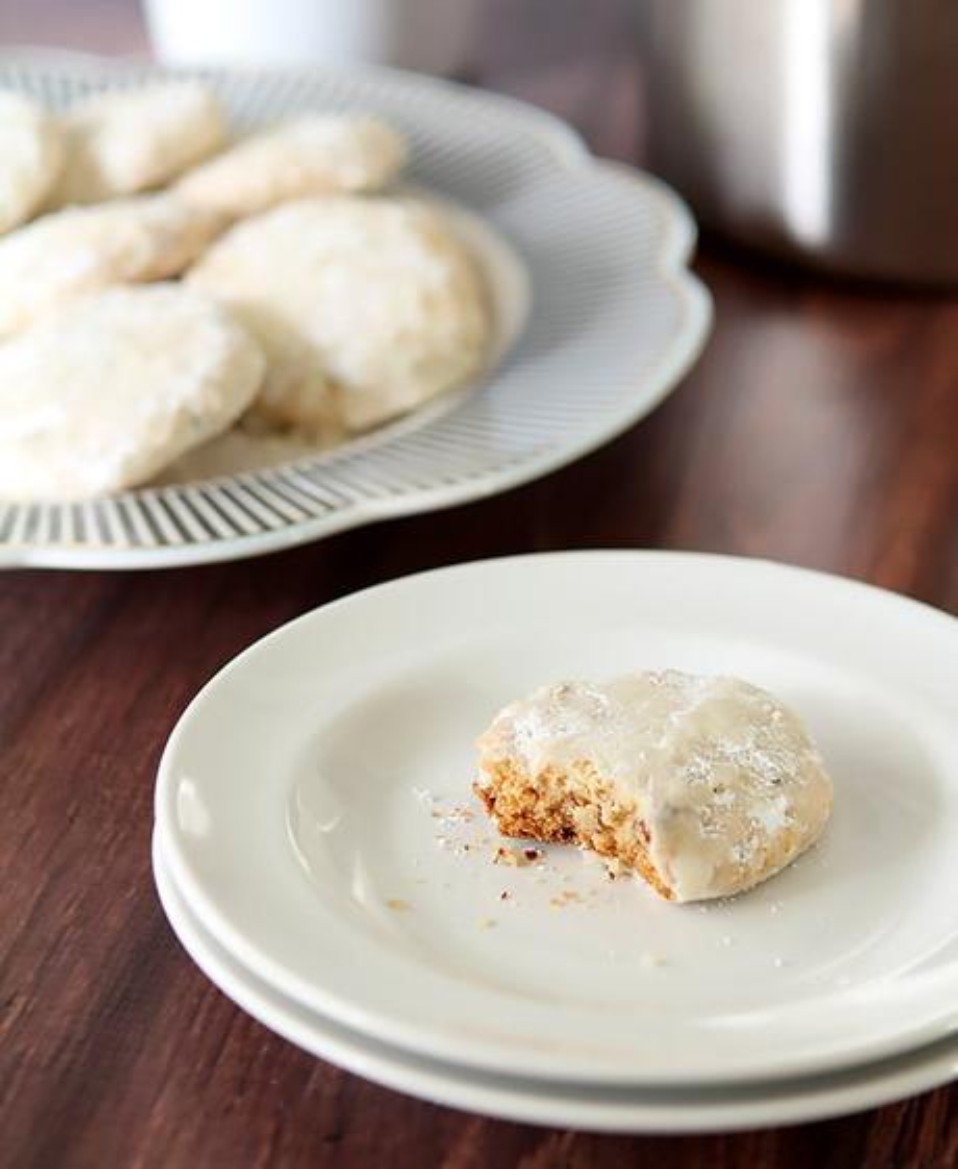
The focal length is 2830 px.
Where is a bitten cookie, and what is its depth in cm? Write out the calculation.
Position in the image: (661, 780)
Edges: (482, 751), (827, 805)
Span in pixels = √((827 − 482)² + (805 − 751)²) = 349 px
Real span ≈ 6.0 cm
Depth = focal length × real span / span in pixels = 2830 × 6.0 / 349 = 48.7 cm
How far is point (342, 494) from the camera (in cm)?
60.4
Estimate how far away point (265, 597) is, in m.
0.62
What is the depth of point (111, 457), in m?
0.61
